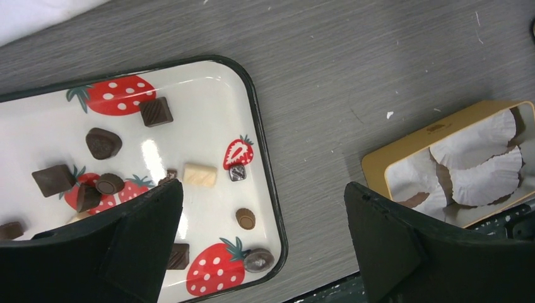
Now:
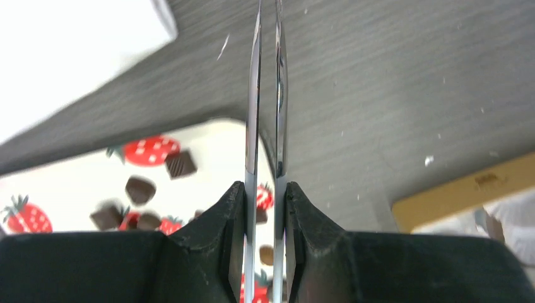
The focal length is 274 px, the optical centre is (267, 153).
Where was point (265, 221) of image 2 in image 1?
[243, 178]
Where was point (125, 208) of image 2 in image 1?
[80, 169]
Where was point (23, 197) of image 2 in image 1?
out of view
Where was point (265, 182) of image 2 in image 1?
[245, 134]
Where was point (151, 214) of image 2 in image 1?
[114, 174]
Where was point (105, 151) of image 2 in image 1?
[64, 94]
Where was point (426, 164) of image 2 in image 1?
[388, 118]
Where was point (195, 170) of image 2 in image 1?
[170, 119]
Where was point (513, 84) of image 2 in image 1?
[445, 50]
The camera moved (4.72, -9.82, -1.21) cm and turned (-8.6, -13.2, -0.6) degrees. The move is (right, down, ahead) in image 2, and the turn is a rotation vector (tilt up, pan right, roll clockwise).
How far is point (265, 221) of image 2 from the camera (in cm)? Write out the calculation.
In image 1: (243, 178)
Lens distortion: small
With the camera's turn undone = (243, 178) rotated by (8.6, 13.2, 0.6) degrees = (307, 137)
Shift in y = 137 - 221 = -84 px
Pixels from centre = 137 - 153 = -16 px
Depth = (focal length × move down - pixels from centre × move ahead) / shift = (274 × (-9.82) - (-16) × (-1.21)) / (-84) = (-2690.68 - 19.36) / (-84) = -2710.04 / (-84) = 32.3 cm
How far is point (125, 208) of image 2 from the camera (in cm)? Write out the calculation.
In image 1: (80, 169)
Lens distortion: small
With the camera's turn undone = (80, 169) rotated by (8.6, 13.2, 0.6) degrees = (161, 127)
Shift in y = 127 - 208 = -81 px
Pixels from centre = 127 - 153 = -26 px
Depth = (focal length × move down - pixels from centre × move ahead) / shift = (274 × (-9.82) - (-26) × (-1.21)) / (-81) = (-2690.68 - 31.46) / (-81) = -2722.14 / (-81) = 33.6 cm
